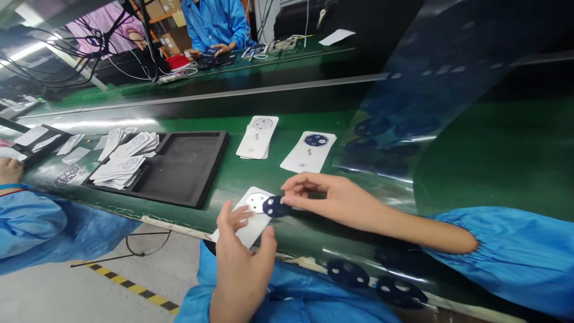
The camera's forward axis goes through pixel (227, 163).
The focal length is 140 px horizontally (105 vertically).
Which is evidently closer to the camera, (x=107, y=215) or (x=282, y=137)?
(x=282, y=137)

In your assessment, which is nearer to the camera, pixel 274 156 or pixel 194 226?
pixel 194 226

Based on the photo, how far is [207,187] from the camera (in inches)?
13.63

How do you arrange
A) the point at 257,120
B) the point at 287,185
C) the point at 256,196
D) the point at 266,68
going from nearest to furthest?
the point at 287,185 → the point at 256,196 → the point at 257,120 → the point at 266,68

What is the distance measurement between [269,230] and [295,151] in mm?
254

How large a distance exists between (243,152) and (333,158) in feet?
0.69

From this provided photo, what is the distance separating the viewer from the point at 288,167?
0.34 m

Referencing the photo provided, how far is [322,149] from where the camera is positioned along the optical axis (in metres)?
0.35

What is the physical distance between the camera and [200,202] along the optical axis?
324 millimetres

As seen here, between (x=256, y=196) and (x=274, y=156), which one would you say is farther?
(x=274, y=156)

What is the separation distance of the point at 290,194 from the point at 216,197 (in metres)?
0.18

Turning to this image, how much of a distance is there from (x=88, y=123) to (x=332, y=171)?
1.26m

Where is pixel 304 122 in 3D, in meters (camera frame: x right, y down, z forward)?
(0.266, -0.189, 0.491)

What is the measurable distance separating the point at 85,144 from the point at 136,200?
59.0cm

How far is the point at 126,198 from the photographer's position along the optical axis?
17.06 inches

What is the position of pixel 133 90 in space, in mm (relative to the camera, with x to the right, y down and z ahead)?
(-737, -762, 1113)

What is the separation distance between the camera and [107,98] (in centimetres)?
130.2

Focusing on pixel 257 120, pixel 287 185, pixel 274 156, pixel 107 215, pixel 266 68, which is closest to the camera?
pixel 287 185

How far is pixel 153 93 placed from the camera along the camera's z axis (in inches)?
44.00

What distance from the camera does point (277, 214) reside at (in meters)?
0.23

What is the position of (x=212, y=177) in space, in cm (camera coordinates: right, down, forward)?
(-3.9, 4.6, 36.3)

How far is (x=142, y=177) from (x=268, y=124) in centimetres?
43.3

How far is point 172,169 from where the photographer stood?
42.8 centimetres
